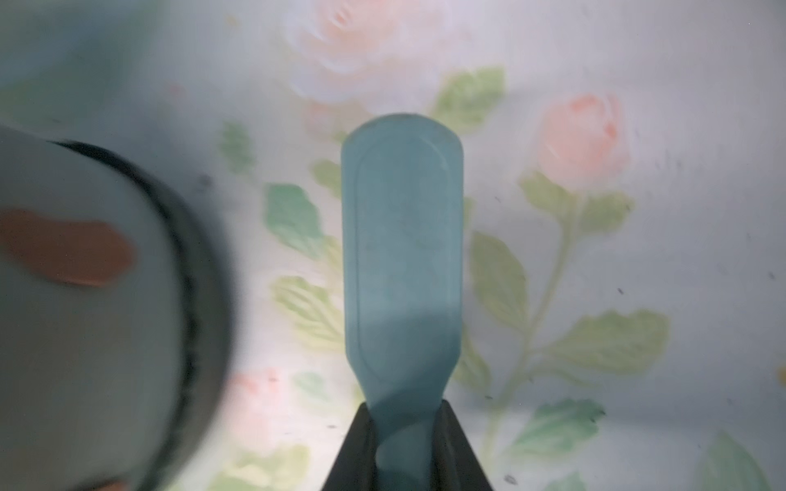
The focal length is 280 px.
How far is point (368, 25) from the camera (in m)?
0.18
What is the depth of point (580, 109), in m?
0.15
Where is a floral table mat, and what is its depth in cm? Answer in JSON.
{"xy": [595, 106], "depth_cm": 15.0}
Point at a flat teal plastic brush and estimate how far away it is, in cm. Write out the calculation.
Pixel: (401, 238)
Edge pixels: (344, 302), (461, 302)
Apparent span = 461 − 344 = 117 px
True span ≈ 3.2 cm
Depth = focal length × true span ÷ apparent span = 280 × 3.2 ÷ 117 = 7.7 cm
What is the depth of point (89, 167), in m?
0.12
